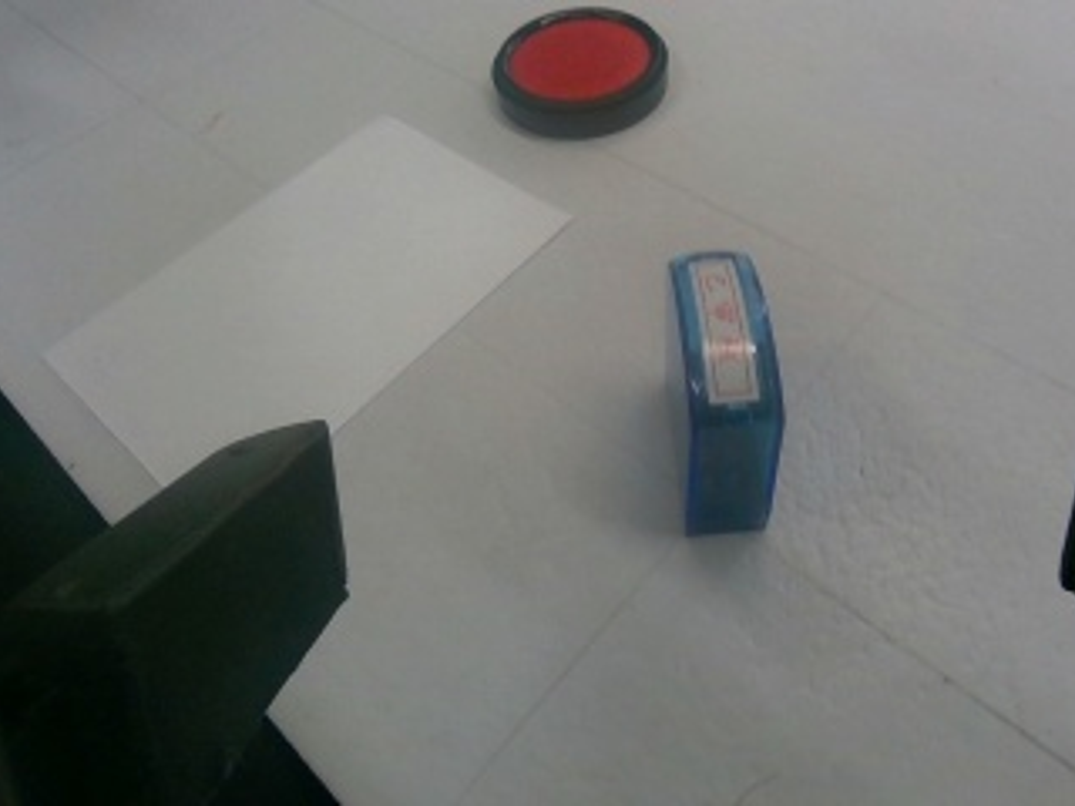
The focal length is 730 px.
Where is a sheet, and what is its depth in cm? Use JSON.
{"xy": [310, 293], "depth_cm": 24.6}
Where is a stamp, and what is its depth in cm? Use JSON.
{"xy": [727, 391], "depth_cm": 14.6}
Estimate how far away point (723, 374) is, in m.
0.147
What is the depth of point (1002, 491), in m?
0.190
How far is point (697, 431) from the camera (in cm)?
14.7
